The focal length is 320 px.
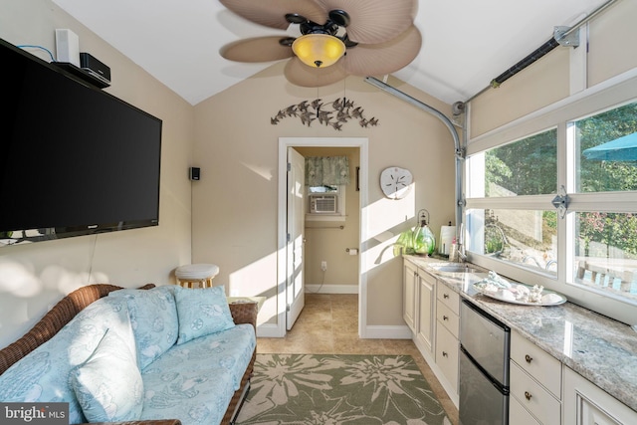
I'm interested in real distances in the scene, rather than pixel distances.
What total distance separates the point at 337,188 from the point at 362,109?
187cm

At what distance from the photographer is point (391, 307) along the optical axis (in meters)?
3.37

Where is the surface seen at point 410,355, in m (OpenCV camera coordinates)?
(0.85, 1.33, 2.97)

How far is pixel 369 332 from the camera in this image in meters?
3.36

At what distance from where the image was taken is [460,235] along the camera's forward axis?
10.2 ft

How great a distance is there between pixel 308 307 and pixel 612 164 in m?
3.58

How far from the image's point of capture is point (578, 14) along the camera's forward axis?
1.68m

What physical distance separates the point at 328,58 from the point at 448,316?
6.14 ft

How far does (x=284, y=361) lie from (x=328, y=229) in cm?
252

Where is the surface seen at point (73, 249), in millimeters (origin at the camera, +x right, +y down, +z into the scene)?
(-1355, 203, 1774)

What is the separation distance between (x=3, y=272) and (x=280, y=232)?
7.14 feet

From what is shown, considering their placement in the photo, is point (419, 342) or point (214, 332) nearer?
point (214, 332)

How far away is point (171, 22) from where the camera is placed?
84.2 inches

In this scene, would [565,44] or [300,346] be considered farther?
[300,346]

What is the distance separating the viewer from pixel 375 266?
3.36 metres

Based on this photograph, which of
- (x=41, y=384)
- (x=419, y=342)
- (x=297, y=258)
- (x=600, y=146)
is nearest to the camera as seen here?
(x=41, y=384)

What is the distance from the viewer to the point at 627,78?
1.50m

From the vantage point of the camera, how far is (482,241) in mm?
2973

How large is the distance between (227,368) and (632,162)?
2.29m

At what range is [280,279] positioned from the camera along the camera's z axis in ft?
11.0

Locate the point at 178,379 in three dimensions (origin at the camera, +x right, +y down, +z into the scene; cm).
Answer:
(-72, 86, 164)

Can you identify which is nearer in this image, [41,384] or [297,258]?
[41,384]

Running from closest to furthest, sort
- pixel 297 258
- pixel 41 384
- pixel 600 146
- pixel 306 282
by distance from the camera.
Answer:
pixel 41 384 < pixel 600 146 < pixel 297 258 < pixel 306 282
